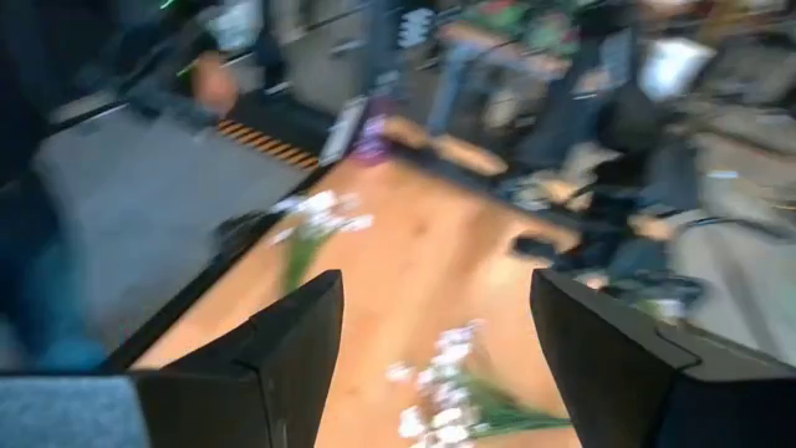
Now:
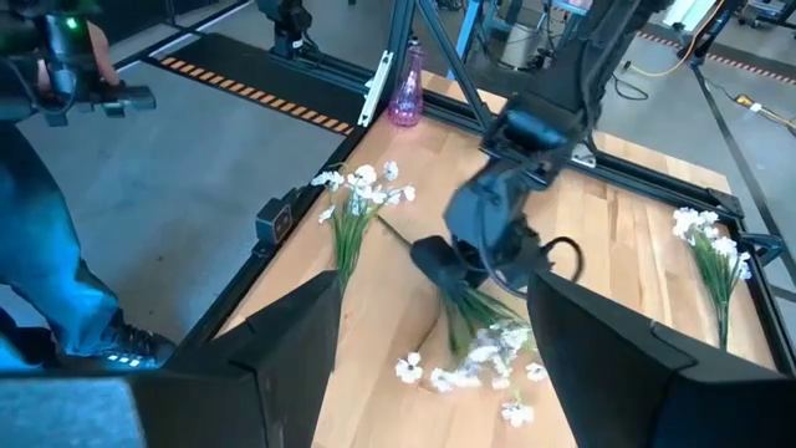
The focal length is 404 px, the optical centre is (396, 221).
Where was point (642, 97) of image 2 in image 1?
hidden
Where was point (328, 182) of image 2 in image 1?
[289, 207]
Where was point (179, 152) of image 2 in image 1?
[165, 184]
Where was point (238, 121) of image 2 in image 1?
[226, 159]
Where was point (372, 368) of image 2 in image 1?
hidden
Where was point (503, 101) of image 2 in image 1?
[465, 148]
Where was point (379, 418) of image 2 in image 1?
hidden
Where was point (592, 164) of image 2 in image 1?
[541, 207]
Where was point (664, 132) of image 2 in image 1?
hidden
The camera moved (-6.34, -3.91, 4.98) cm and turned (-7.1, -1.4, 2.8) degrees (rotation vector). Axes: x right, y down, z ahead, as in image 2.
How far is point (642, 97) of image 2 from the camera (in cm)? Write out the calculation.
Match in image 1: hidden, so can't triangulate
Depth by eye ≈ 319.1 cm
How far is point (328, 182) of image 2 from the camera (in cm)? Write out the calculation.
Match in image 1: (289, 207)
Lens distortion: small
With the camera's turn undone = (289, 207) rotated by (7.1, 1.4, -2.8) degrees = (297, 162)
Parallax in x = 297 - 328 = -31 px
Pixels from centre = 297 - 396 = -99 px
Depth = (focal length · move right - pixels from centre · move ahead) / parallax = (404 · (-6.34) - (-99) · 4.98) / (-31) = (-2561.36 - (-493.02)) / (-31) = -2068.34 / (-31) = 66.7 cm
